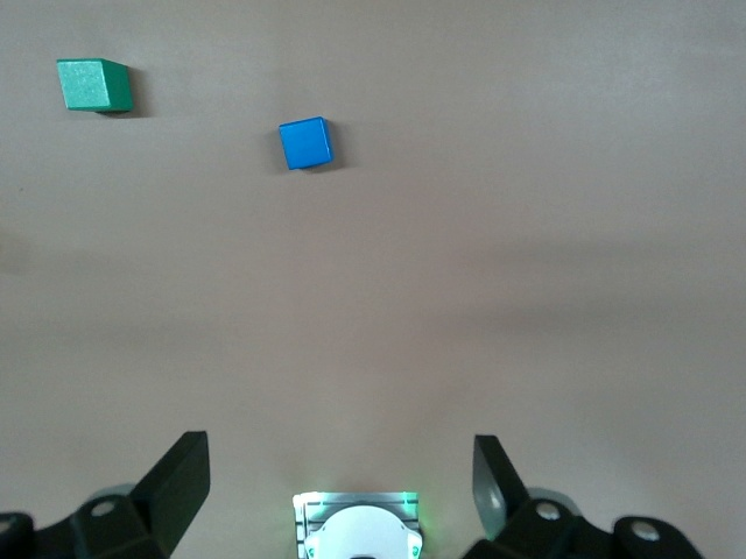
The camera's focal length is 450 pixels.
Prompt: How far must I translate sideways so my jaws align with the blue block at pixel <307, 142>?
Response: left by 62mm

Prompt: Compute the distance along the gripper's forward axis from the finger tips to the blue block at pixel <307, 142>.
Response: 361mm

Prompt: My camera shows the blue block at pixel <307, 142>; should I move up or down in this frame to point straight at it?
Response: up

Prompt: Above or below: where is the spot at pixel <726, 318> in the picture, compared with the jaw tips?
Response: above

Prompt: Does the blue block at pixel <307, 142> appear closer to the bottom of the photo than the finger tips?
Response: no

